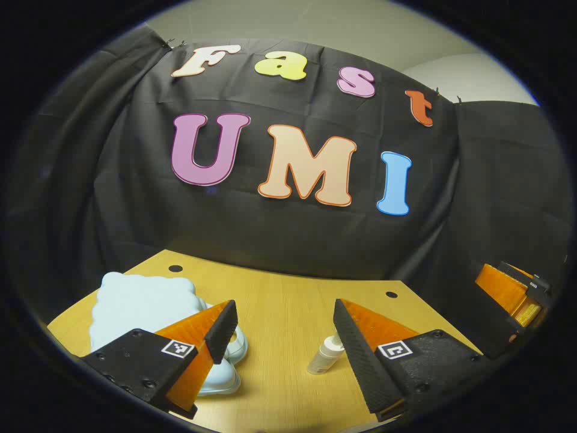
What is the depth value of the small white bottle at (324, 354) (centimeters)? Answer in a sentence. From where the picture was taken, the small white bottle at (324, 354) is about 24.2 cm away.
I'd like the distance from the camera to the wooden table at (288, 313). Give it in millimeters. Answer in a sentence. Measured from the camera, the wooden table at (288, 313) is 494 mm away.
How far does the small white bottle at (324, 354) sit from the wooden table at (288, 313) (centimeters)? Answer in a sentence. The real-world distance between the wooden table at (288, 313) and the small white bottle at (324, 354) is approximately 26.4 cm.
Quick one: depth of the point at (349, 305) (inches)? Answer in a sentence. The depth of the point at (349, 305) is 5.1 in.
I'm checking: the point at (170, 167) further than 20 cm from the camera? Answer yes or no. Yes
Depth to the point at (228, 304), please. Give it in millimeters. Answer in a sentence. The estimated depth of the point at (228, 304) from the camera is 134 mm.
